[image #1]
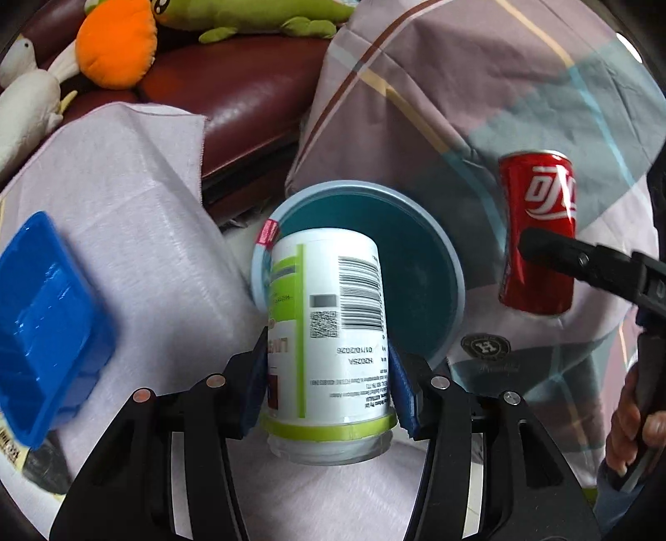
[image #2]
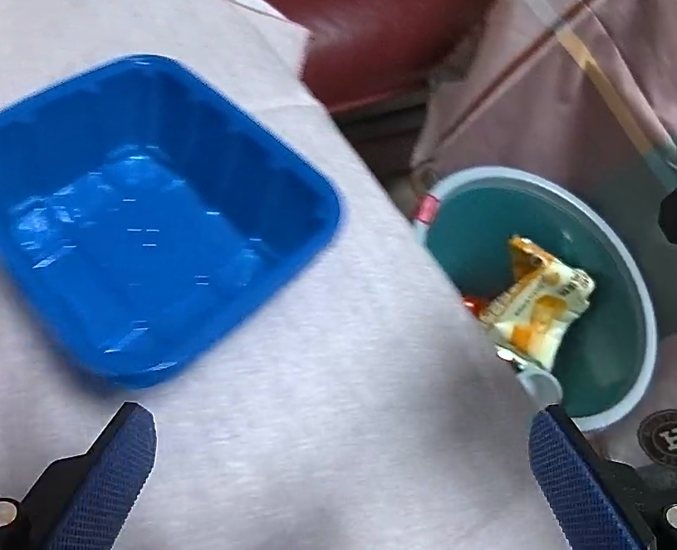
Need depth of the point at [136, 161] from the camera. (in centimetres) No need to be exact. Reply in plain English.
Roughly 25 cm.
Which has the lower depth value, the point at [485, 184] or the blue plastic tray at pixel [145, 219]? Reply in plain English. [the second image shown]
The closer one is the blue plastic tray at pixel [145, 219].
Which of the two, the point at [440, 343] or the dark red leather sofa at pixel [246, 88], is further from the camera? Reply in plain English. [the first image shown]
The more distant is the dark red leather sofa at pixel [246, 88].
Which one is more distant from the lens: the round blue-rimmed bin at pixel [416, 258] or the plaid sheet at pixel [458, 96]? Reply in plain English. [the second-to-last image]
The more distant is the round blue-rimmed bin.
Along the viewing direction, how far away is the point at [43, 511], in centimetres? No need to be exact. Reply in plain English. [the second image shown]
Close to 7 cm.
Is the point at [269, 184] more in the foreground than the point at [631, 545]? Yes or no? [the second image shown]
no
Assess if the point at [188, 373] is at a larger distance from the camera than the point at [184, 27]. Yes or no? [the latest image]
no
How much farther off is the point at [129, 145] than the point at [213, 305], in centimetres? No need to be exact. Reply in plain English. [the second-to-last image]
About 4 cm further away.
